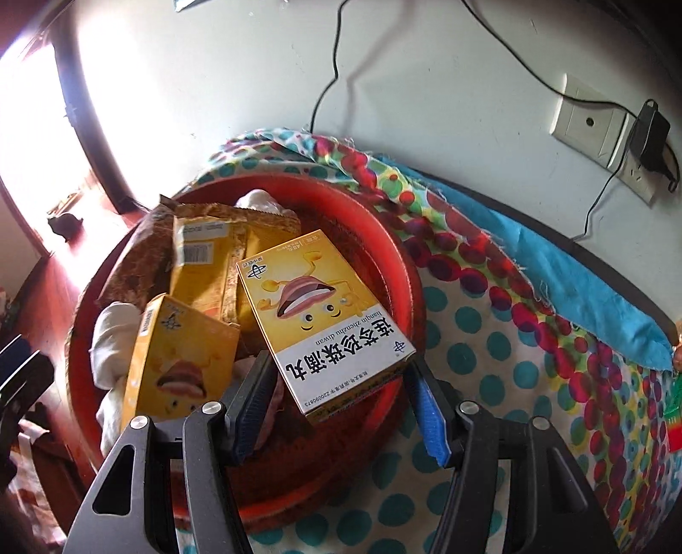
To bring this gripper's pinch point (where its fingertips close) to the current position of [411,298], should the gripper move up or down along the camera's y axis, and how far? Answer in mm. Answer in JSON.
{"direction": "up", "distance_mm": 31}

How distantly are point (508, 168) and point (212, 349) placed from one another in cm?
35.9

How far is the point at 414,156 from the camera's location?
1.056ft

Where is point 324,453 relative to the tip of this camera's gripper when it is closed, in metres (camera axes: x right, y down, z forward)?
(-0.011, 0.067, 0.014)

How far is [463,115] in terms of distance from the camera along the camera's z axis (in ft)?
0.784

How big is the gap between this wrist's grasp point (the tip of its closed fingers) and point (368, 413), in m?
0.055

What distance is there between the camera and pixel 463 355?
17.8 centimetres

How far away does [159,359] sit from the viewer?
3.85 inches

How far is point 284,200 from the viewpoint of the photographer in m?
0.269

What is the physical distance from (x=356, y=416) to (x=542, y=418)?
119 mm

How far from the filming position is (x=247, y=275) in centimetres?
12.2

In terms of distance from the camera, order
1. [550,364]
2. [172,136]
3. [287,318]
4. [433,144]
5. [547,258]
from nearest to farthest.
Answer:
1. [287,318]
2. [550,364]
3. [547,258]
4. [433,144]
5. [172,136]

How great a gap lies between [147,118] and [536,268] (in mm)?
1074

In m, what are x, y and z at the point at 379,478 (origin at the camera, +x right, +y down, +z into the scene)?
(0.023, 0.109, 0.122)

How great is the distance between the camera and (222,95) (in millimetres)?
384

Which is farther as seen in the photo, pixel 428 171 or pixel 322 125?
pixel 322 125

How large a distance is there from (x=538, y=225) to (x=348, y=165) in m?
0.260

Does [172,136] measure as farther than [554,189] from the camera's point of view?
Yes

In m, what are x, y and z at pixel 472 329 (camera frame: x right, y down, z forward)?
(0.106, 0.032, 0.189)

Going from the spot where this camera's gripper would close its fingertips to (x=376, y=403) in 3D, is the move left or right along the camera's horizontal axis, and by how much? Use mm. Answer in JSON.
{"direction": "right", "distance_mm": 22}

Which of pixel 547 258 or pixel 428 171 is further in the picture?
pixel 428 171

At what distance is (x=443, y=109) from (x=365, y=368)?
31.5cm

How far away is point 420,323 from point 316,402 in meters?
0.089

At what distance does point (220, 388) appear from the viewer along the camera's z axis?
0.121 metres

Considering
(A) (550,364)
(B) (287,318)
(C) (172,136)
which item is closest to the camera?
(B) (287,318)

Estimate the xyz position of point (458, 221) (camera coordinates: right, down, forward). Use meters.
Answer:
(0.115, -0.067, 0.232)

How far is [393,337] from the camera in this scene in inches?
4.04
